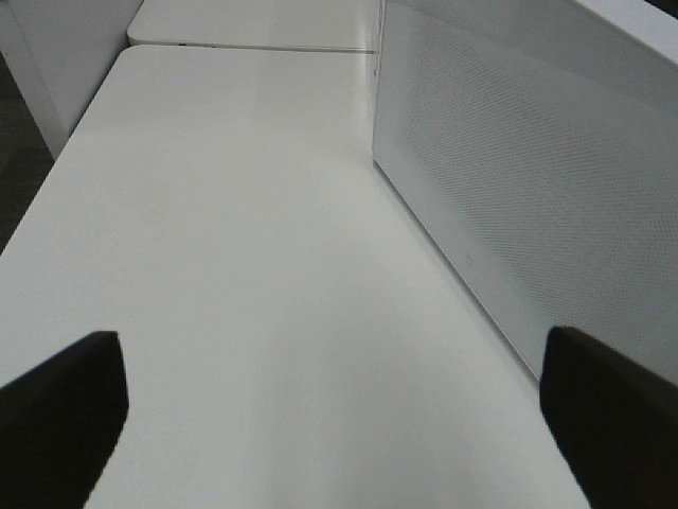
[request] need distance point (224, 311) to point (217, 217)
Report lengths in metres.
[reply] 0.108m
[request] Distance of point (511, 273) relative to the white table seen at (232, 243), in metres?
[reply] 0.245m
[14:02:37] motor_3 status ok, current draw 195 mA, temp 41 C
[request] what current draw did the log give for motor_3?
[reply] the log gave a current draw of 195 mA.
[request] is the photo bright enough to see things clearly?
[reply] yes, the lighting is bright and even enough to see things clearly.
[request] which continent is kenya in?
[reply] it's in africa
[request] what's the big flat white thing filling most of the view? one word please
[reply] table
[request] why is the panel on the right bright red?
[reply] it isn't red, the panel on the right is grey.
